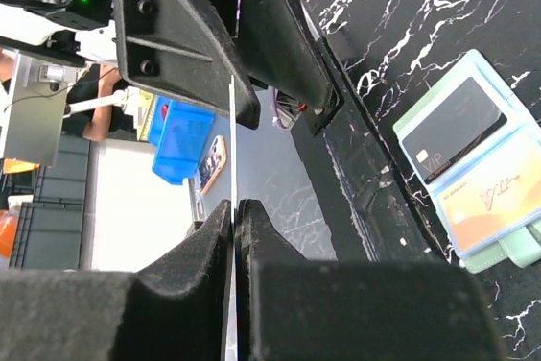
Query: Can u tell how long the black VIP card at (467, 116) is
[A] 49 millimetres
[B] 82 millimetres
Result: [B] 82 millimetres
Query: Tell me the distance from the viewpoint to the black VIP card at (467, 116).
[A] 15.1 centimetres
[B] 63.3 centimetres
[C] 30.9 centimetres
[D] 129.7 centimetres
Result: [C] 30.9 centimetres
